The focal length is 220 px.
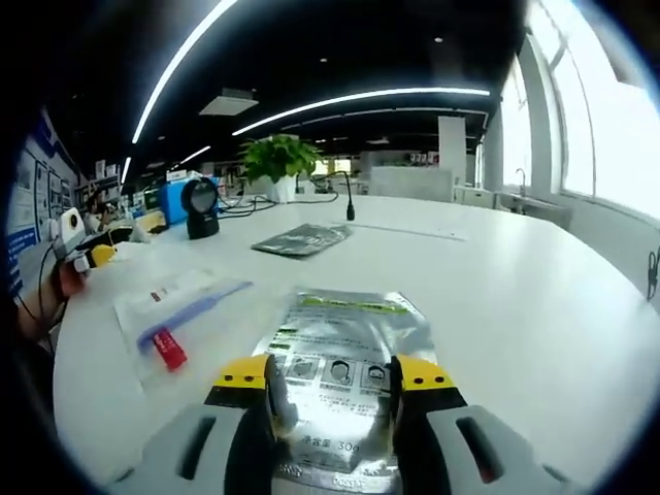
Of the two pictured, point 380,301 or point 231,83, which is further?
point 231,83

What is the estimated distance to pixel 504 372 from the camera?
0.10 metres

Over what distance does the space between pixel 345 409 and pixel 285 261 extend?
0.22m

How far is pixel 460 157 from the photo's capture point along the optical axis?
4268mm

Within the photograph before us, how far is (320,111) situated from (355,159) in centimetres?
155.6

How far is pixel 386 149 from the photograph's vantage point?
16.399 feet

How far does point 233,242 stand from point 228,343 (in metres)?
0.28

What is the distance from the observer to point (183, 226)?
582mm

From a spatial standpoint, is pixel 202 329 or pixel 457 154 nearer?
pixel 202 329

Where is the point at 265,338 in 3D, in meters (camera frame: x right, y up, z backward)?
(-0.056, -0.060, -0.143)

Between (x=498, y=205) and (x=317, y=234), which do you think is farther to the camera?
(x=498, y=205)

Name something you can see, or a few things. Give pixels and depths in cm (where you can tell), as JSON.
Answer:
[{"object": "clear bag", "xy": [170, 309]}, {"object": "plant", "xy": [276, 165], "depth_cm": 82.3}, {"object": "white table", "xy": [536, 309]}, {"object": "silver printed pouch", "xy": [340, 336], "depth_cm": 14.3}, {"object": "black scanner", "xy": [199, 206], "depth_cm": 39.9}]

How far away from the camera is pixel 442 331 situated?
0.481ft

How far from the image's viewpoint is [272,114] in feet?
12.92

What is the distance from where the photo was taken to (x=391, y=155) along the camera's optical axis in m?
5.03

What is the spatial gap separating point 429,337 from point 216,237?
0.45 meters

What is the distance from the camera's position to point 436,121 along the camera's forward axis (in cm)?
434.7

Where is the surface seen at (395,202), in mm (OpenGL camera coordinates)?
(197, 197, -793)
